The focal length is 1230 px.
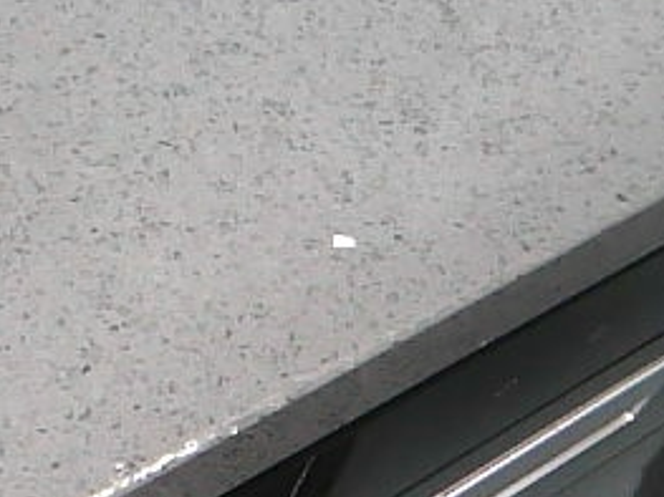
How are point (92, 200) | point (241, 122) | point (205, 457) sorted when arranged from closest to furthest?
point (205, 457), point (92, 200), point (241, 122)

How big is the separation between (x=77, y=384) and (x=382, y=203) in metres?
0.097

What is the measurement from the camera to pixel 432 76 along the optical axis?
0.361 metres

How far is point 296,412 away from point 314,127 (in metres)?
0.084

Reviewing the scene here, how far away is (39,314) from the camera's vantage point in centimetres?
30.0

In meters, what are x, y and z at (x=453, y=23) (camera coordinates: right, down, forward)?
(0.035, -0.066, 0.375)

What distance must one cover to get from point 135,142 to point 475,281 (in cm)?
9.8

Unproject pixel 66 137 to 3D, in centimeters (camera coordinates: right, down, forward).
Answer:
(-7.1, -3.0, 33.1)

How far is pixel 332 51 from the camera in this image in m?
0.362

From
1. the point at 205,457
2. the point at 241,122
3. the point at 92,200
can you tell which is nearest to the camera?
the point at 205,457

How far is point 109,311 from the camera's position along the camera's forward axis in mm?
303

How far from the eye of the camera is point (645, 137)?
0.359 m

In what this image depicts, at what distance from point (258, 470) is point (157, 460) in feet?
0.139

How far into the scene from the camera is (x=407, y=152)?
34.4 centimetres

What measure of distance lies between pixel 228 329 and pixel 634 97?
14.3 cm

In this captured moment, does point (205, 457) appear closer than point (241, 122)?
Yes

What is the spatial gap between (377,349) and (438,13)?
117 millimetres

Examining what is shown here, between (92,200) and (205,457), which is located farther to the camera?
(92,200)

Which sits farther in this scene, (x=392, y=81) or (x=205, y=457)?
(x=392, y=81)

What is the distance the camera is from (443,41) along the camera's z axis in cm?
37.0

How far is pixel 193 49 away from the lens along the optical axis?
0.355m

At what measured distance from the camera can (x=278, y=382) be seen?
29.9 centimetres

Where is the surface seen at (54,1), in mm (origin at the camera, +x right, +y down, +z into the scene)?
(-80, -71, 358)
